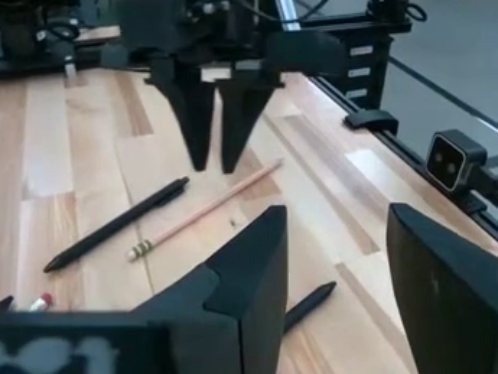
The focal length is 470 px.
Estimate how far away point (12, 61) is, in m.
0.63
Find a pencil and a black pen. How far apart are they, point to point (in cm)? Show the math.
Pencil: at (149, 243), depth ~ 37.3 cm
Black pen: at (172, 191), depth ~ 42.8 cm
Gap in the image plane ~ 3.6 cm
Depth gap = 42.8 - 37.3 = 5.5 cm
Distance = sqrt(gap in the image plane**2 + depth gap**2) = sqrt(3.6**2 + 5.5**2) = 6.6 cm
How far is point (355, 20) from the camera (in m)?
0.87
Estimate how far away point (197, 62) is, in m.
0.33
